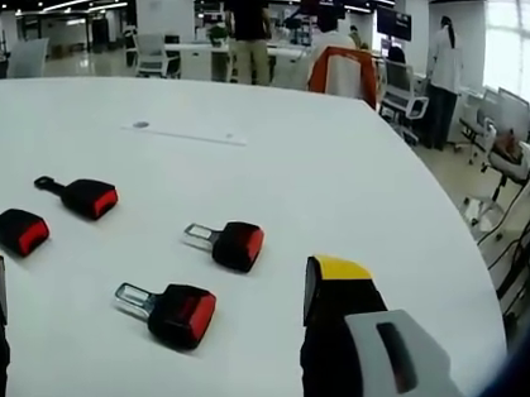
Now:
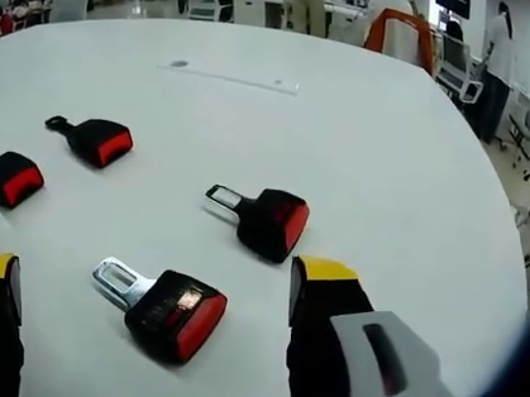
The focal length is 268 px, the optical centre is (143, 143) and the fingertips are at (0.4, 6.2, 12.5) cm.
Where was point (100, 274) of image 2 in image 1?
[119, 295]
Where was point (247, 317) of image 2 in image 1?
[231, 310]
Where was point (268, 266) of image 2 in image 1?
[240, 275]
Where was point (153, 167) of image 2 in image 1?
[138, 216]
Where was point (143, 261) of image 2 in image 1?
[147, 283]
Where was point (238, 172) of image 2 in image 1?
[205, 213]
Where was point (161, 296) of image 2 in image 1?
[171, 299]
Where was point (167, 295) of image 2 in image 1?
[175, 297]
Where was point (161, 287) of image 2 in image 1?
[169, 296]
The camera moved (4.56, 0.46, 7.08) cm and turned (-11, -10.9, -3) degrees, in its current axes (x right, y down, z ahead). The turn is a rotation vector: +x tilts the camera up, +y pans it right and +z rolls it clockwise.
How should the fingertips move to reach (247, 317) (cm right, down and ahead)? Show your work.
Match in image 1: (231, 310)
Lens distortion: too large to triangulate
Estimated depth ≈ 14.1 cm
Right of the camera ≈ 6.9 cm
Down from the camera ≈ 11.6 cm
Offset = (right, down, depth) − fingertips = (6.9, 11.6, 14.1) − (0.4, 6.2, 12.5) = (6.5, 5.4, 1.6) cm
Between the fingers? no
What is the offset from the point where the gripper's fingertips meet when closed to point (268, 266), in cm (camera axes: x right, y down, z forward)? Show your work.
Match in image 1: (240, 275)
Lens distortion: too large to triangulate
Estimated depth ≈ 17.2 cm
Right of the camera ≈ 9.5 cm
Down from the camera ≈ 9.3 cm
Offset = (right, down, depth) − fingertips = (9.5, 9.3, 17.2) − (0.4, 6.2, 12.5) = (9.1, 3.1, 4.7) cm
Between the fingers? no
